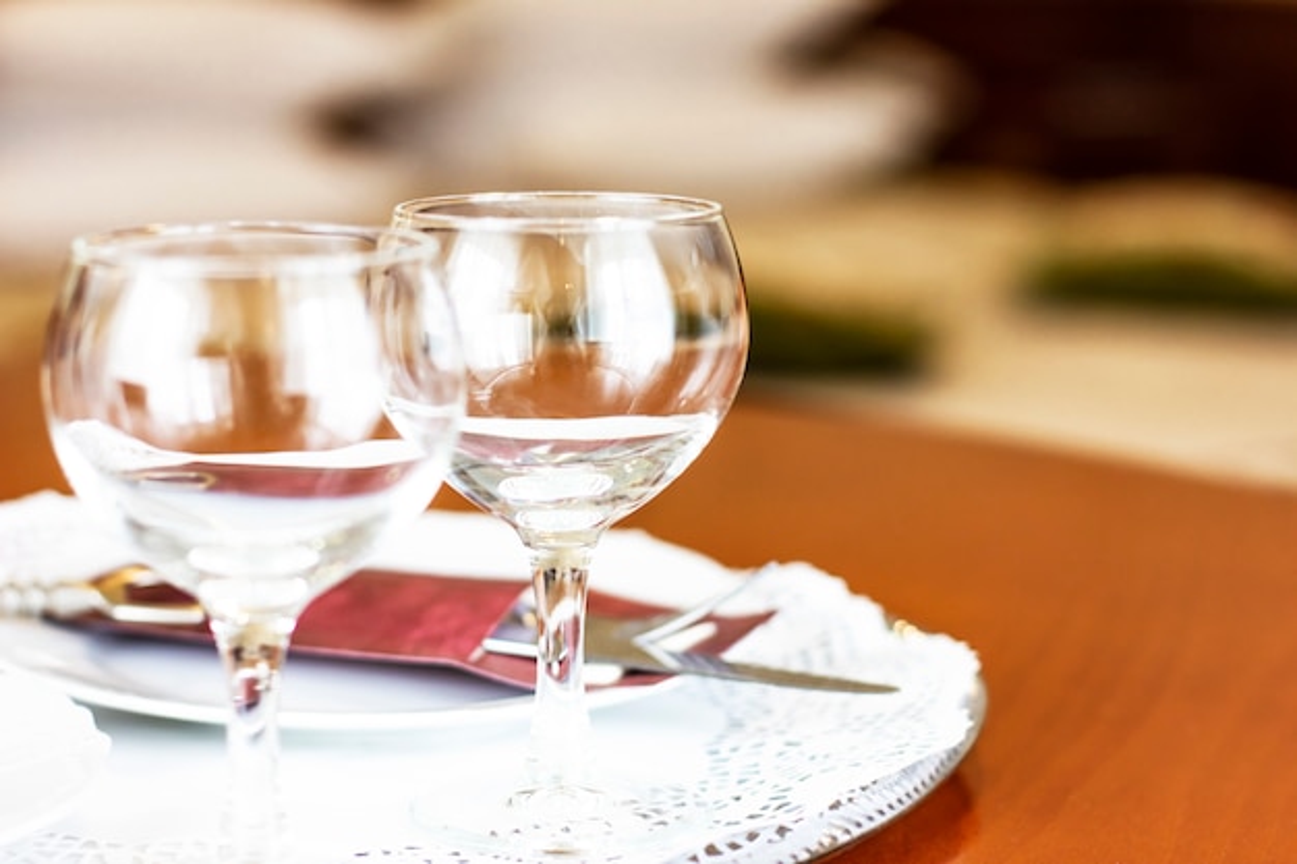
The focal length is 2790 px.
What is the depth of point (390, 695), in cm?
66.3
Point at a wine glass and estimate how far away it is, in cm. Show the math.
Pixel: (253, 434)
Edges: (247, 222), (260, 862)
Size in pixels = sqrt((260 - 247)^2 + (862 - 222)^2) = 640 px
Actual size ≈ 12.5 cm
Depth = focal length * actual size / size in pixels = 2790 * 12.5 / 640 = 54.5 cm
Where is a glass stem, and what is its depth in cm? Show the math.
Pixel: (560, 668)
Edges: (558, 786), (564, 548)
Size in pixels = sqrt((564 - 558)^2 + (786 - 548)^2) = 238 px
Actual size ≈ 5.4 cm
Depth = focal length * actual size / size in pixels = 2790 * 5.4 / 238 = 63.3 cm
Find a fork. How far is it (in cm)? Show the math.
Pixel: (612, 626)
Edges: (483, 641), (775, 568)
Size in pixels = sqrt((775 - 483)^2 + (641 - 568)^2) = 301 px
Actual size ≈ 7.6 cm
Depth = focal length * actual size / size in pixels = 2790 * 7.6 / 301 = 70.4 cm
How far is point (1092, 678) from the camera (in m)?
0.743
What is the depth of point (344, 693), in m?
0.663
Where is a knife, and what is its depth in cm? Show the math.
Pixel: (674, 659)
Edges: (492, 635), (894, 688)
Size in pixels = sqrt((894 - 492)^2 + (688 - 635)^2) = 405 px
Actual size ≈ 10.0 cm
Depth = focal length * actual size / size in pixels = 2790 * 10.0 / 405 = 68.9 cm
